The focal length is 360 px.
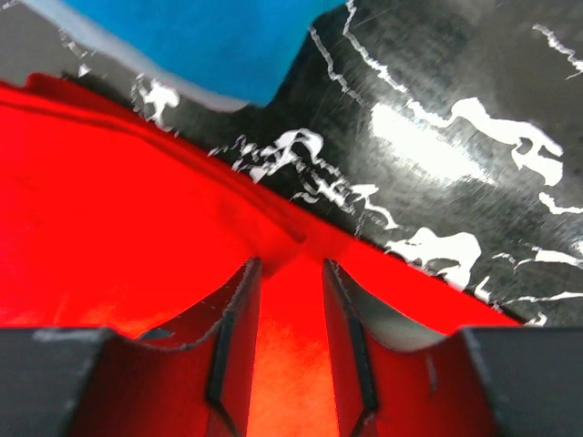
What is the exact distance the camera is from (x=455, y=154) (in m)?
0.135

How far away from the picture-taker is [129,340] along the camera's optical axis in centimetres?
4.0

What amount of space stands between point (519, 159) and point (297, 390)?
150mm

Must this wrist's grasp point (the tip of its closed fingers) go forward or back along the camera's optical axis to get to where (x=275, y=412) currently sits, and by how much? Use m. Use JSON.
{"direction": "forward", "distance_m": 0.045}

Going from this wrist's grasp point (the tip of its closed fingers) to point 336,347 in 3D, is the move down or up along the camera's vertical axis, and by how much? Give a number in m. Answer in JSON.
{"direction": "down", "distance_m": 0.018}

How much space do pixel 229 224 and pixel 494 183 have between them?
4.25 inches

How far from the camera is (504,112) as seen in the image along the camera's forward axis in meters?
0.128

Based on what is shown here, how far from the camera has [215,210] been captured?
0.489ft

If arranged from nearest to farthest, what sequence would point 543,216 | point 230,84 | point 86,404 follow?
point 86,404 → point 230,84 → point 543,216

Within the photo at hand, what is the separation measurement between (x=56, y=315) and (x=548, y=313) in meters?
0.233

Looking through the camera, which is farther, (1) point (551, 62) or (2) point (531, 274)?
(2) point (531, 274)

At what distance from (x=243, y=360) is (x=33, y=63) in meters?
0.133

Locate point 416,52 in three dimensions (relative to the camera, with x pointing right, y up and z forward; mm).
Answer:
(42, 59, 122)

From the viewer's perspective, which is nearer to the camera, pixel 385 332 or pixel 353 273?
pixel 385 332

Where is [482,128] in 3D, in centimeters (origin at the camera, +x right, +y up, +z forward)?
(6.9, 3.5, 13.1)

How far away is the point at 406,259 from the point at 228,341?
0.333 feet

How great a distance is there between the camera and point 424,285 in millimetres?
159

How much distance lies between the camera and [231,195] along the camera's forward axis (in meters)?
0.146

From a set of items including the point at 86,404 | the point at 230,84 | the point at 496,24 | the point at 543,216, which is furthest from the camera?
the point at 543,216

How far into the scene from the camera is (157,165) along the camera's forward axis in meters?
0.143

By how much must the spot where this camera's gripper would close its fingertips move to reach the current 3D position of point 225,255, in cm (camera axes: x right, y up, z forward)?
(-2.9, 0.5, 0.8)

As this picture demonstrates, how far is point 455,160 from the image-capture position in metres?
0.136

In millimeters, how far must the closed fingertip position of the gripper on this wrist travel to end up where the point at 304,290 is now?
19

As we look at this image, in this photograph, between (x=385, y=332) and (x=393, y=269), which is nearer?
(x=385, y=332)

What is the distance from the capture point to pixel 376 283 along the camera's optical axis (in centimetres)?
16.0

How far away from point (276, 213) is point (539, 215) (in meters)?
0.107

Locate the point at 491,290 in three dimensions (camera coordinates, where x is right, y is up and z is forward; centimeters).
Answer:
(8.8, -3.1, 15.9)
